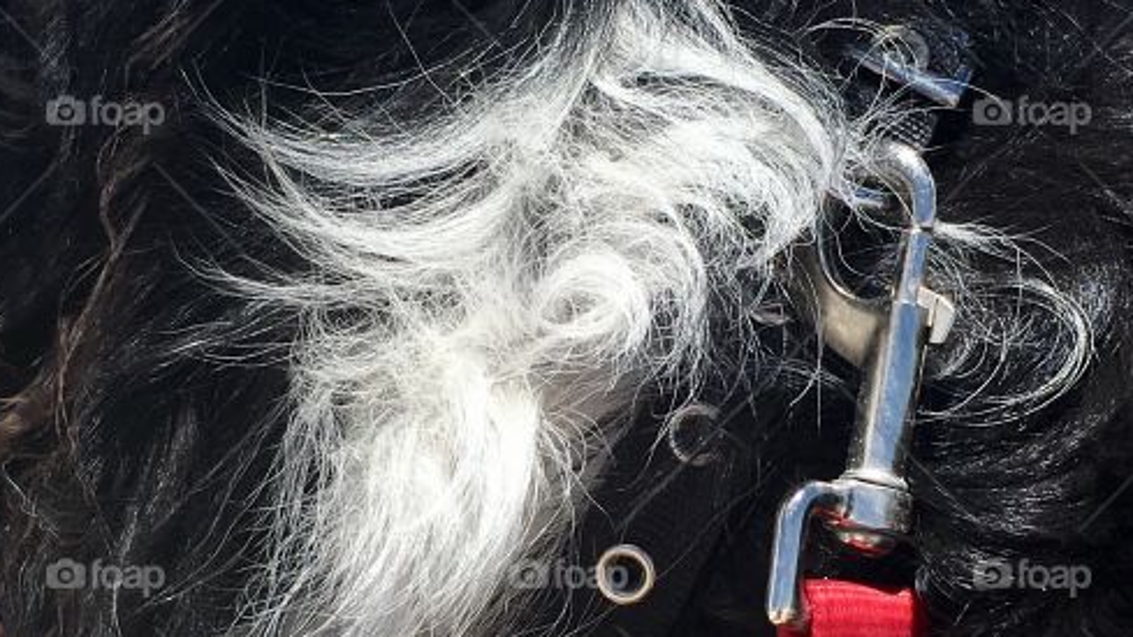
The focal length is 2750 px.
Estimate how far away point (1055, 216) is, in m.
0.441
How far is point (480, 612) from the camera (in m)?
0.436
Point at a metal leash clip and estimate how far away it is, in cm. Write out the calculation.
Pixel: (876, 399)
Edge pixels: (807, 619), (925, 163)
Size in pixels = √((925 - 807)² + (619 - 163)²) = 471 px
Actual size ≈ 7.0 cm
Distance from the camera = focal length × actual size / size in pixels = 2750 × 7.0 / 471 = 40.9 cm
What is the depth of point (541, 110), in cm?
45.8
